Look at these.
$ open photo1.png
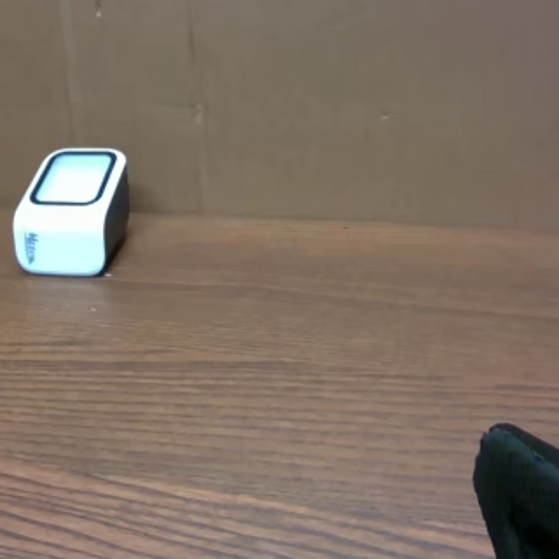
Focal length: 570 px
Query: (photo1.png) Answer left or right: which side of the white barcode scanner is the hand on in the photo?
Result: right
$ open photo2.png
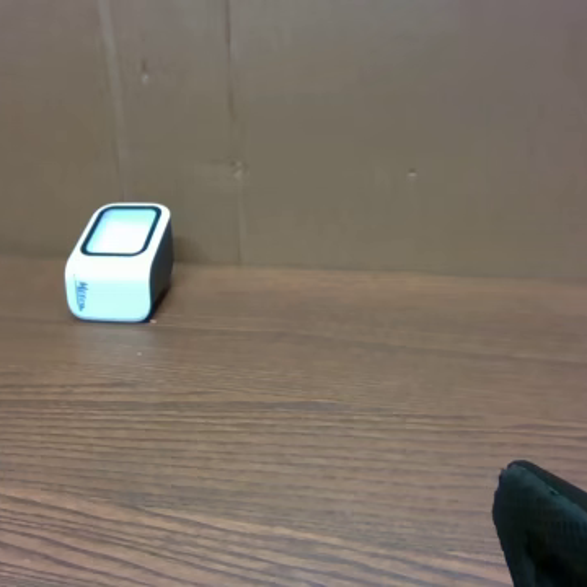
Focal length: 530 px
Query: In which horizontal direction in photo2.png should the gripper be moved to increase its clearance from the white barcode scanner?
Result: right
